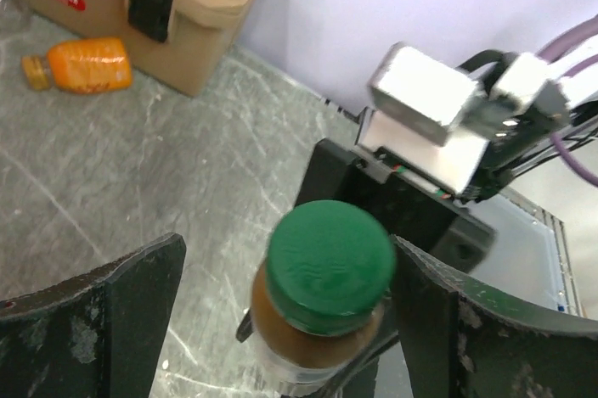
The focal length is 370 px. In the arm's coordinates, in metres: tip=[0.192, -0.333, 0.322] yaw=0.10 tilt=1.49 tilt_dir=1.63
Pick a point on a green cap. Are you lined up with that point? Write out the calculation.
Green cap: at (330, 255)
Where the gripper would land if lowered vertically: (283, 241)
Offset right in the image ≈ 0.001 m
Offset up in the image ≈ -0.022 m
Image right, in the arm's axes = (cos(yaw), sin(yaw)) = (cos(0.10), sin(0.10)) = (0.995, 0.100)
Image up, in the arm's axes = (-sin(yaw), cos(yaw)) = (-0.100, 0.995)
Move = offset right · image right + offset up · image up = 0.001 · (0.995, 0.100) + (-0.022) · (-0.100, 0.995) = (0.003, -0.022) m
Goal = tip + move = (0.192, -0.333) + (0.003, -0.022) = (0.195, -0.355) m
Distance to move = √(0.003² + (-0.022)²) = 0.022 m
Lined up (within 0.02 m)? 0.022 ≥ 0.02, so no
